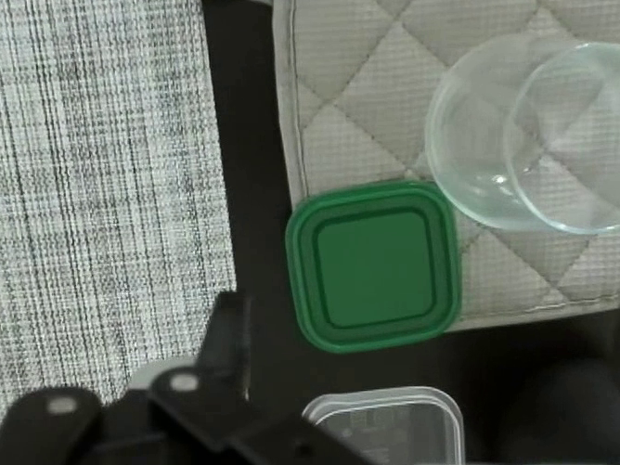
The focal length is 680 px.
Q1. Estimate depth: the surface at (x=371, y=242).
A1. Somewhere near 35.3 centimetres.

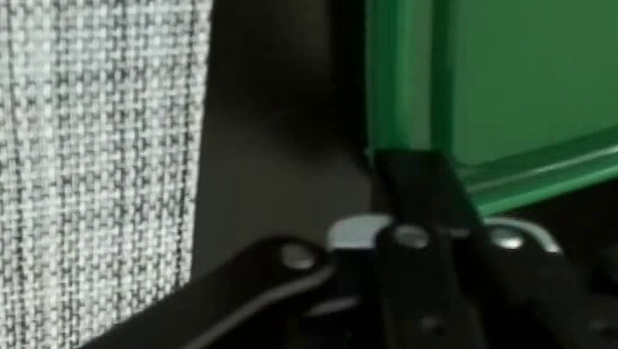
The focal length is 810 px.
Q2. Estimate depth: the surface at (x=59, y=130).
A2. Somewhere near 14.7 centimetres.

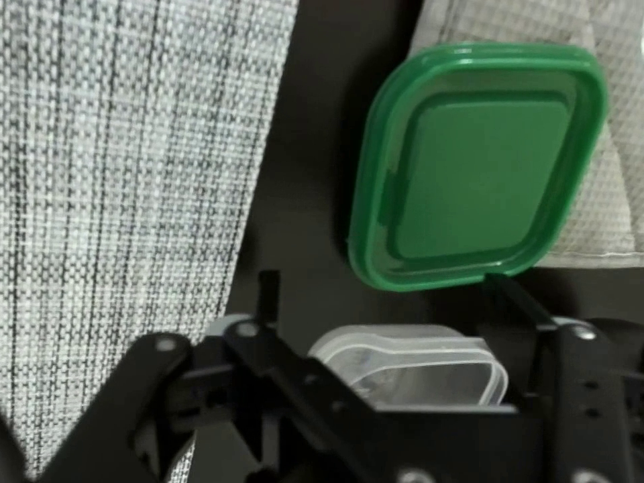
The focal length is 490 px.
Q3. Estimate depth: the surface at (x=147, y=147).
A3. Somewhere near 13.4 centimetres.

